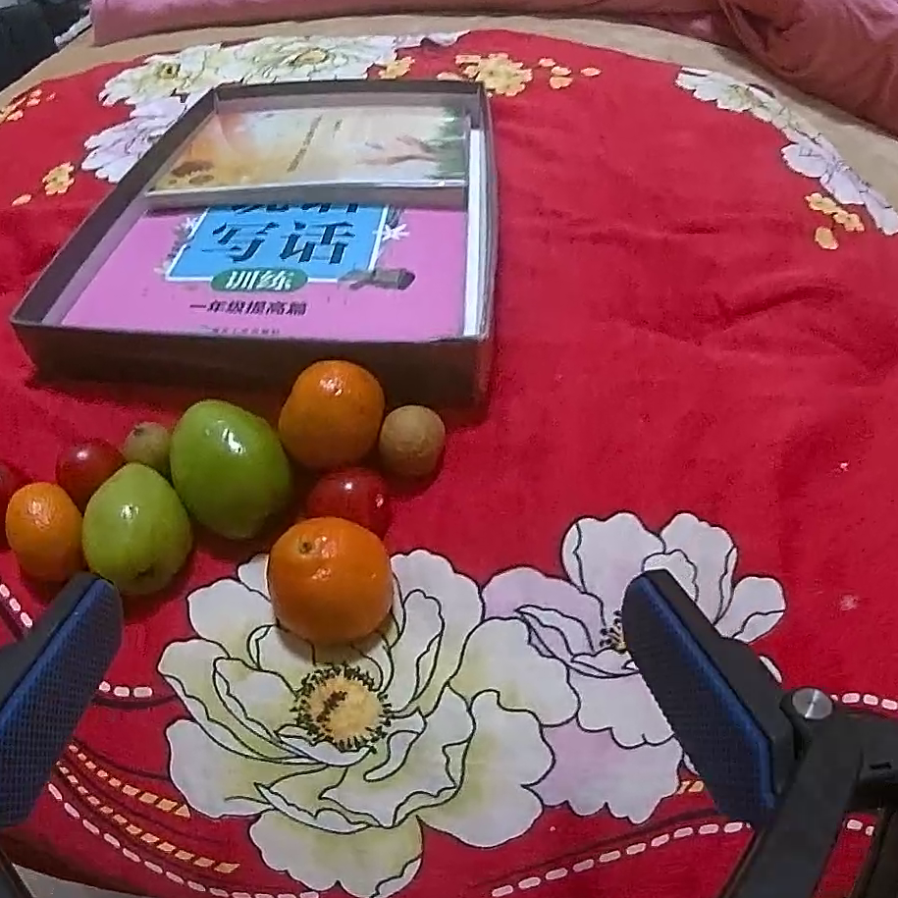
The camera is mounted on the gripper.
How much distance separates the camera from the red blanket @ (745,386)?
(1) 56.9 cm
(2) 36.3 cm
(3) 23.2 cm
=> 3
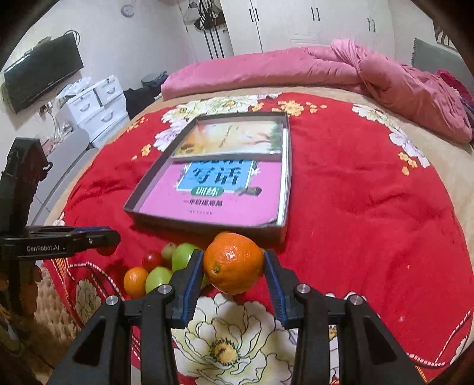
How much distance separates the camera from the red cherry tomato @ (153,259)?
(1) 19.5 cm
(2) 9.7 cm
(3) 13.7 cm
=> 1
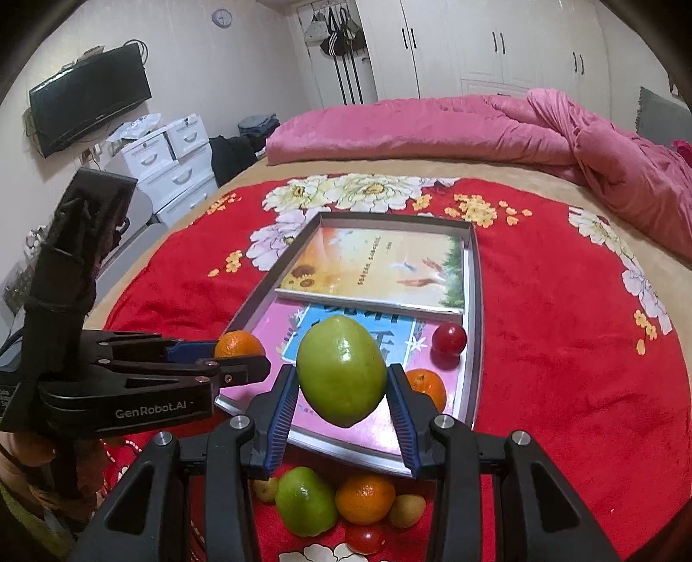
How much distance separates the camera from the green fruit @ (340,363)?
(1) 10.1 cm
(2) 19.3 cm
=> 1
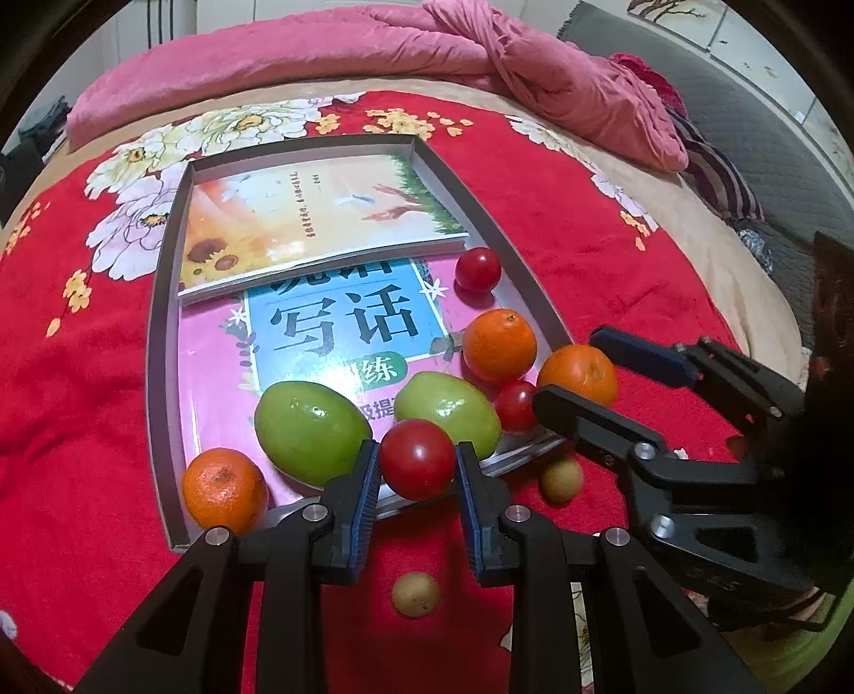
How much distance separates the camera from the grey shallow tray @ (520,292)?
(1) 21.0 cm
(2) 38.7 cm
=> 1
